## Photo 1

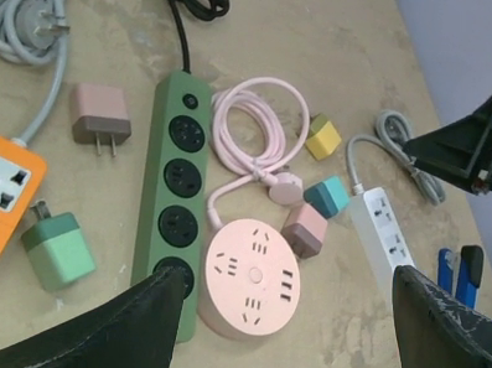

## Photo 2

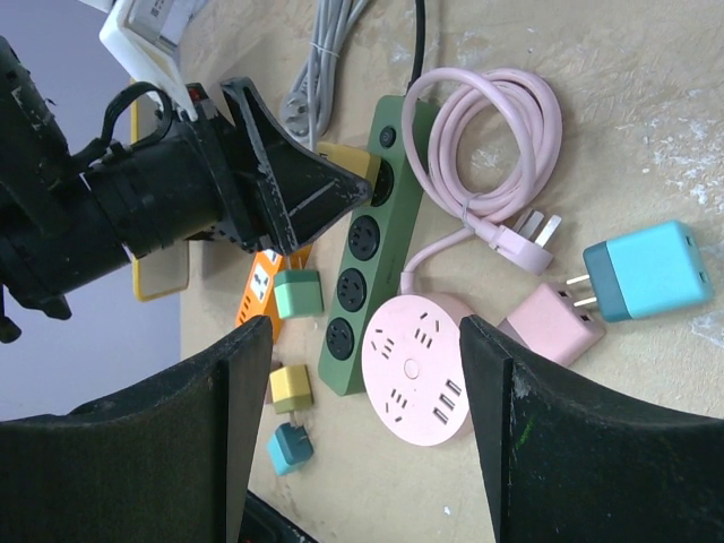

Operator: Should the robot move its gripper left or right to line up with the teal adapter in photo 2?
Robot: right
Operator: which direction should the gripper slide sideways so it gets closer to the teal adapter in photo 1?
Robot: left
